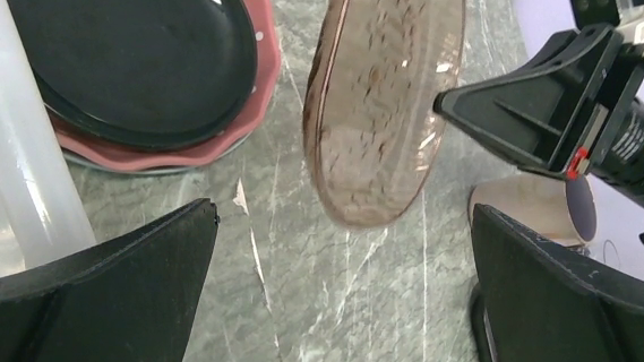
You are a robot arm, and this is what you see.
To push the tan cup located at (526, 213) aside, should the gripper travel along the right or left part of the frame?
Right.
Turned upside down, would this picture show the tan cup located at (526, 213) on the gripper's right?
No.
